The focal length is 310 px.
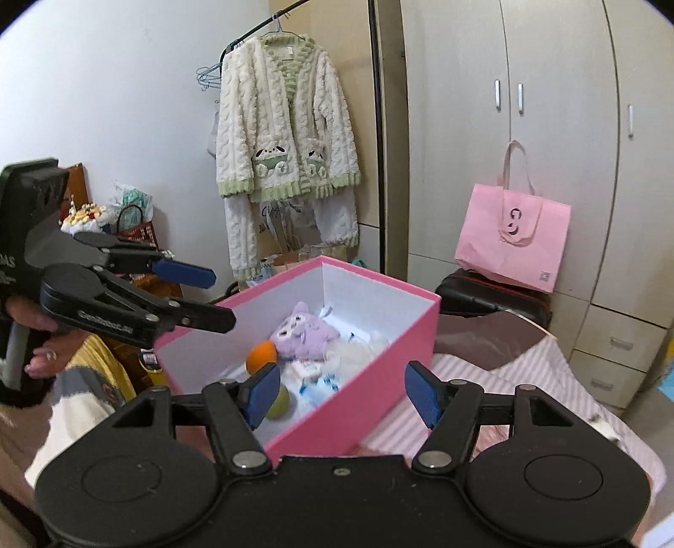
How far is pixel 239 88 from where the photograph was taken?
842 millimetres

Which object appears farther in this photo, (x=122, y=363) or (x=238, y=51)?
(x=122, y=363)

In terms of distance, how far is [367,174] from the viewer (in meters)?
1.26

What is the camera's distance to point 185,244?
1.49 m

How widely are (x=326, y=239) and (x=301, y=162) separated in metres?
0.41

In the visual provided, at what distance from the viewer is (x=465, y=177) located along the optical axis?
90.7cm

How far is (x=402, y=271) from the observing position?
1.45 m

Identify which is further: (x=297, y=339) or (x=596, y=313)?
(x=596, y=313)

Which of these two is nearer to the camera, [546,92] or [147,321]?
[147,321]

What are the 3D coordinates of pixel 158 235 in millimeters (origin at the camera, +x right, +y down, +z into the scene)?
(-916, -318, 1362)

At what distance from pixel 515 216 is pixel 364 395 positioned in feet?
2.50

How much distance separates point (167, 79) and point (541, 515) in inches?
67.85

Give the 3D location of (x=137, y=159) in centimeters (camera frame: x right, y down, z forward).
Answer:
(-96.1, -65.4, 114.9)

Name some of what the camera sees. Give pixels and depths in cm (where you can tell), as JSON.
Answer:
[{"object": "green ball", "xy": [280, 403]}, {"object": "pink tote bag", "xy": [512, 243], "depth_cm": 78.6}, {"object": "purple plush", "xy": [303, 333], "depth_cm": 40.4}, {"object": "orange egg-shaped sponge", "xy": [261, 356]}, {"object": "white mesh puff", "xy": [362, 346]}, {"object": "open pink box", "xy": [379, 371], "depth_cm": 29.1}]

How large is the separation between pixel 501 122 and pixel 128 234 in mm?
1506

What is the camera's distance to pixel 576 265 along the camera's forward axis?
779 millimetres

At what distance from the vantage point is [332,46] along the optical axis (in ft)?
3.41

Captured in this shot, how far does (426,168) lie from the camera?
0.98 meters
